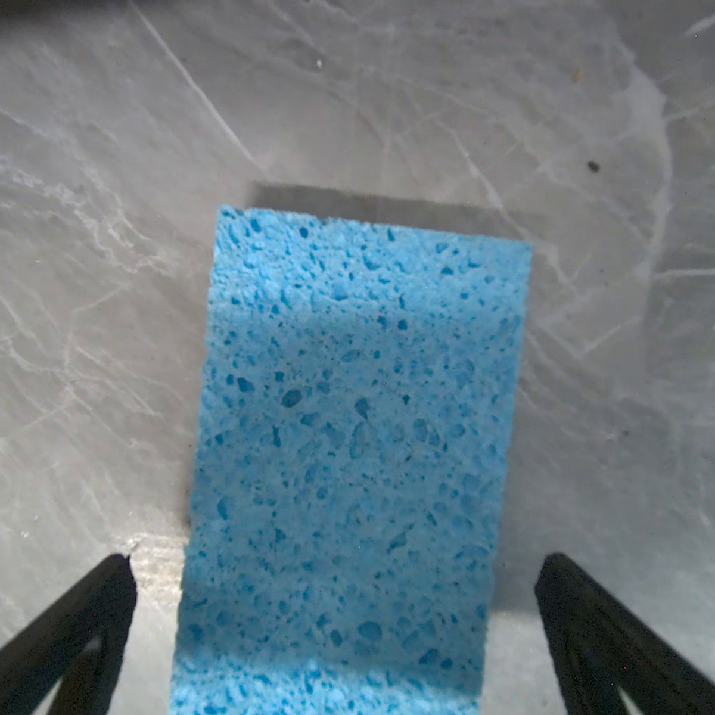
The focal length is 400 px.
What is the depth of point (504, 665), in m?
0.11
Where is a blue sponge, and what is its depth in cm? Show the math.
Location: (364, 323)
Edges: (196, 459), (501, 493)
Span in the image = √((501 - 196)² + (493 - 459)²) = 307 px
Real span ≈ 7.3 cm
Depth = focal length × real span / span in the image = 400 × 7.3 / 307 = 9.5 cm
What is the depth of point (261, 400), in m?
0.10
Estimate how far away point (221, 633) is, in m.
0.10
